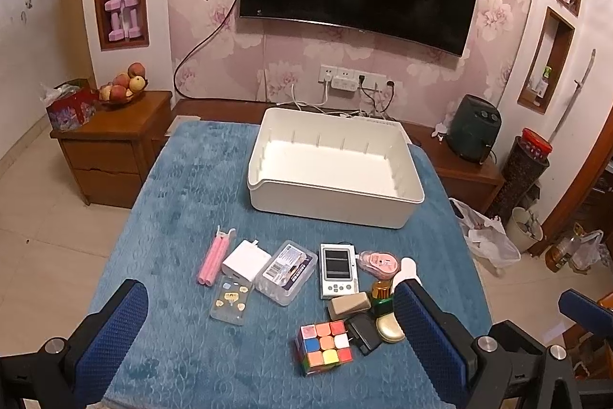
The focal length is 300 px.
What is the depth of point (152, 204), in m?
0.52
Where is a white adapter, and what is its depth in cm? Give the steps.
Pixel: (246, 263)
Opposite edges: (232, 251), (258, 272)
Span in pixels = √((258 − 232)² + (272 − 251)²) = 33 px
True span ≈ 5.0 cm
Depth = focal length × true span ÷ span in pixels = 300 × 5.0 ÷ 33 = 45.5 cm
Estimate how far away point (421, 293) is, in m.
0.09
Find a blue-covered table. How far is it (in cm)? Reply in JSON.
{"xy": [190, 189], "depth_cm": 55.6}
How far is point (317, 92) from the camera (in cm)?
138.4
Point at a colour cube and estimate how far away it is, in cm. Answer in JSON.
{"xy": [323, 347], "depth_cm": 31.0}
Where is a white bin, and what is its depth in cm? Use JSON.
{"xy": [334, 169], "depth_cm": 61.9}
